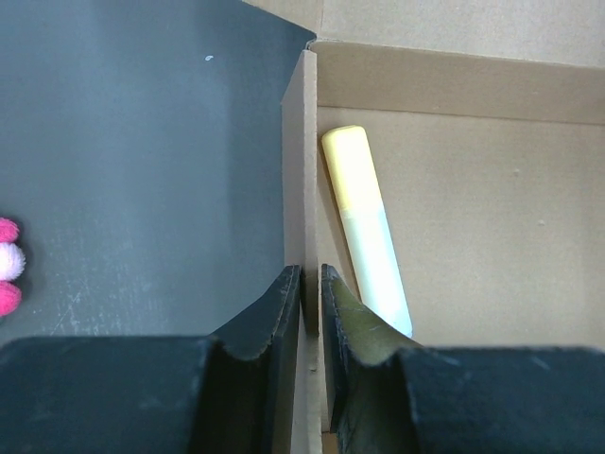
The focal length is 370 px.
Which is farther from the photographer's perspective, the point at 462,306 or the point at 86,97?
the point at 462,306

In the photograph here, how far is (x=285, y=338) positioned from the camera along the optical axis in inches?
3.26

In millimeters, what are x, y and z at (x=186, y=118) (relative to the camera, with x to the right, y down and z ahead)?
(-62, -56, 189)

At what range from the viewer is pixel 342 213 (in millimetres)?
192

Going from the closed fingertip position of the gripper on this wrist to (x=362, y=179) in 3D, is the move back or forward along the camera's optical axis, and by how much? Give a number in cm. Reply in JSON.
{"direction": "forward", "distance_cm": 3.8}

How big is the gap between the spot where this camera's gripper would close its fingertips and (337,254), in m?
0.053

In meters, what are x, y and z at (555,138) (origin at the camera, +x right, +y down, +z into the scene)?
(0.157, -0.056, 0.231)

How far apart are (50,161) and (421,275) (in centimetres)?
20.0

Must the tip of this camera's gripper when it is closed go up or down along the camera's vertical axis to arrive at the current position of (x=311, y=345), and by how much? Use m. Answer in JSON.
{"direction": "down", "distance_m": 0.024}

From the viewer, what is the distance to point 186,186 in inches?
7.41

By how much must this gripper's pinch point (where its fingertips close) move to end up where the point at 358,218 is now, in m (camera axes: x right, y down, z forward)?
(0.025, -0.024, 0.039)

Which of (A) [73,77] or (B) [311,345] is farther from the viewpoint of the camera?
(A) [73,77]

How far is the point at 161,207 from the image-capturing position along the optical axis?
0.185 m

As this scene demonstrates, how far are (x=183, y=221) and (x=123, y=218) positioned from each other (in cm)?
2.9

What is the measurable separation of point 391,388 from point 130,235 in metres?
0.175

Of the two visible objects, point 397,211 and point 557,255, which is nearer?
point 397,211

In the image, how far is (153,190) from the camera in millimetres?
185

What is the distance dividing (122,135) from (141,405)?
0.181m

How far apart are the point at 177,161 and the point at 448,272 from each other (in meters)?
0.163

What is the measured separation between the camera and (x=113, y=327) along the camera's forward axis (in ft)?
0.591

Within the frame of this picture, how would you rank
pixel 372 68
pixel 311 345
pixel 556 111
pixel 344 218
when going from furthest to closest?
pixel 556 111 > pixel 344 218 > pixel 372 68 > pixel 311 345

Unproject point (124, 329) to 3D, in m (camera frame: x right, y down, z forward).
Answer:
(-0.090, 0.050, 0.181)

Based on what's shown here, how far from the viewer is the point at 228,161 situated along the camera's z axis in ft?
0.633

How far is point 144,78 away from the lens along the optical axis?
184 mm

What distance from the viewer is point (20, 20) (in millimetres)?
173

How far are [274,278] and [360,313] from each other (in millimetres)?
107

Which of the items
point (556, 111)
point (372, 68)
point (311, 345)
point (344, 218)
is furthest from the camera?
point (556, 111)
